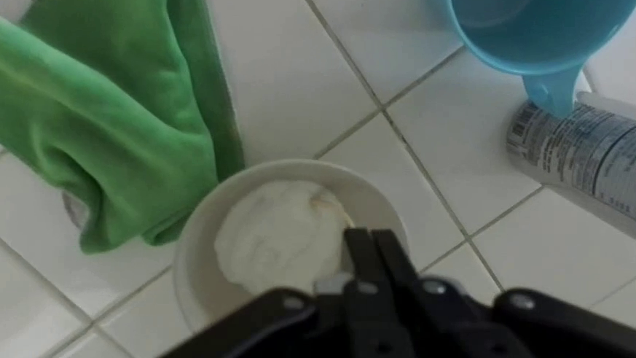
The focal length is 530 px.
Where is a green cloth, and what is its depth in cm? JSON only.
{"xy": [94, 89], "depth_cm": 25.7}
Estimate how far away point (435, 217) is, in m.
0.344
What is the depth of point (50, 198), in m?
0.308
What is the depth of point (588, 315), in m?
0.116
